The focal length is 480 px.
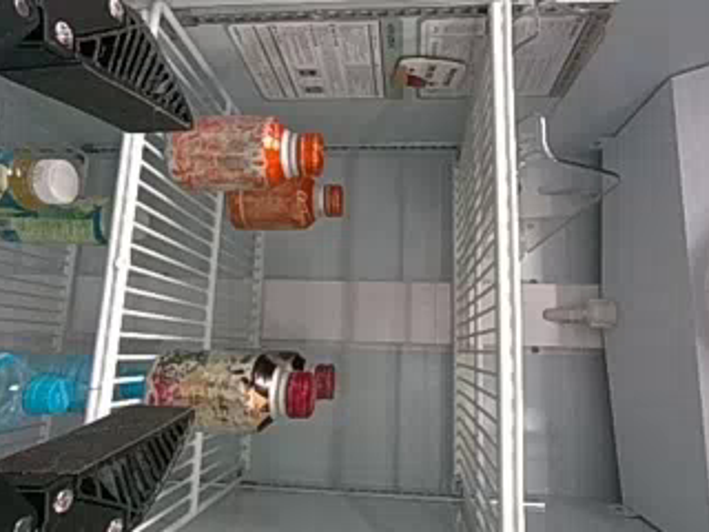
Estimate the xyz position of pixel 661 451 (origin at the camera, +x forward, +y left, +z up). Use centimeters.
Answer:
(48.3, -31.5, -19.0)

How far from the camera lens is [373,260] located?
69.4 centimetres

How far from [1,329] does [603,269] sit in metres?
0.786

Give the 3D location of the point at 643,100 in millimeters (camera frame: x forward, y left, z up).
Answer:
(528, -325, 186)

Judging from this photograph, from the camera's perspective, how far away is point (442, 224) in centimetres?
68.9

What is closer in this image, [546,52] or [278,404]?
[278,404]

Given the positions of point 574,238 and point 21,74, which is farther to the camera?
point 574,238

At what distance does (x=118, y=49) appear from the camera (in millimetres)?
133

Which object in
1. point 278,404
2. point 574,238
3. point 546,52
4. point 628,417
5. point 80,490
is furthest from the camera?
point 574,238

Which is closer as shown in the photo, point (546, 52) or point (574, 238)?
point (546, 52)

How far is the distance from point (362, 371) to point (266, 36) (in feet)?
1.412

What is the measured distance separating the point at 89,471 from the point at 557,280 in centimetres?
63.5

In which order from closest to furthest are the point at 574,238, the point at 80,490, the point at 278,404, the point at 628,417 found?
the point at 80,490 < the point at 278,404 < the point at 628,417 < the point at 574,238

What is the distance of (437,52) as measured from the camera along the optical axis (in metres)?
0.463

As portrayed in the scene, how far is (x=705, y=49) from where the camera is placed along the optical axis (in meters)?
0.440

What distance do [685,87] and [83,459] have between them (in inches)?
22.68

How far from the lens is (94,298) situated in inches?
28.06

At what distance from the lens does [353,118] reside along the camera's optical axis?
60.5 centimetres

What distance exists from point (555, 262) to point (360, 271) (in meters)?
0.271

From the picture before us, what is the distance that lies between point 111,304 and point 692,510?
0.532 m

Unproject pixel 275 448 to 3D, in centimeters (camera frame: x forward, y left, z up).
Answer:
(66.3, 10.8, -25.1)

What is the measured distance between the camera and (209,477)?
24.55 inches

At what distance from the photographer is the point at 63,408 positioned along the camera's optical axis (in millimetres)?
414
